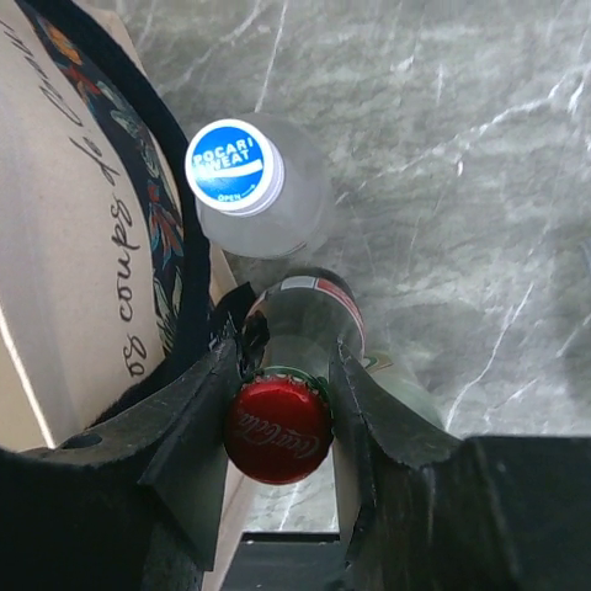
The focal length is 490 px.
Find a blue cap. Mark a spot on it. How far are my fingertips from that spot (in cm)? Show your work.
Where the fingertips would meet: pixel (281, 353), depth ~ 14.9 cm
Blue cap: pixel (233, 163), depth ~ 15.7 cm
Forward = object depth - fingertip depth = 15.7 - 14.9 = 0.8 cm
Right of the fingertips ~ -1.6 cm
Down from the fingertips ~ -6.1 cm
Distance = sqrt(forward**2 + right**2 + down**2) = sqrt(0.8**2 + (-1.6)**2 + (-6.1)**2) = 6.4 cm
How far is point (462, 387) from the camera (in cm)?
36.5
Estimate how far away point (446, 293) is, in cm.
35.9
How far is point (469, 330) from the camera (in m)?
0.360
